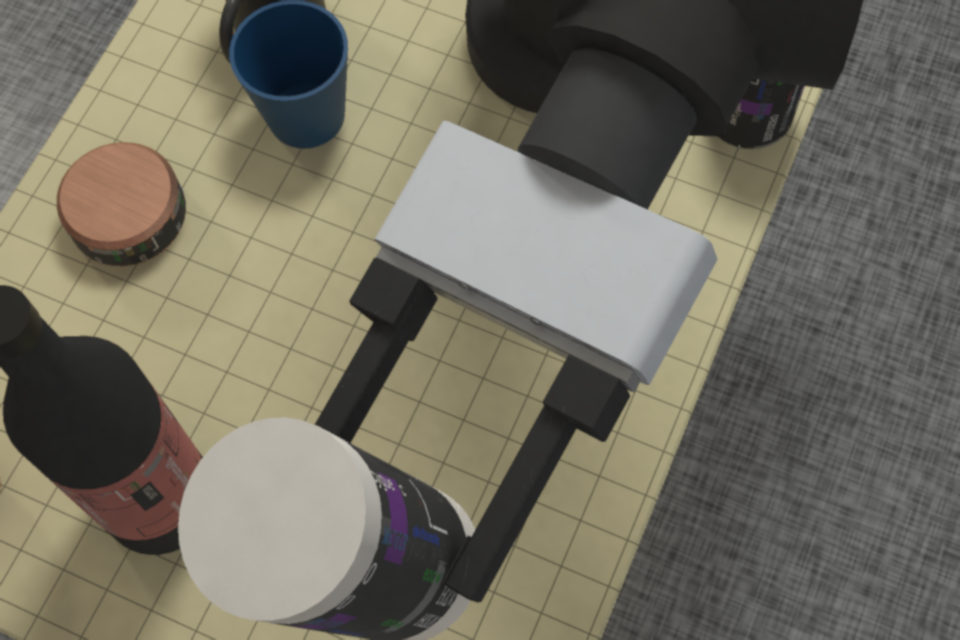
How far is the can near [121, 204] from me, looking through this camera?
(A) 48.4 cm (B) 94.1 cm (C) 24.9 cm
(B)

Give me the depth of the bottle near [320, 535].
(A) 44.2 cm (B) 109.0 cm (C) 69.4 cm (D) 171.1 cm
(A)

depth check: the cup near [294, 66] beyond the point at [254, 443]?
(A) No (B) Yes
(B)

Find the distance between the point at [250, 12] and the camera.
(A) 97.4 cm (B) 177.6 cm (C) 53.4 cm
(A)

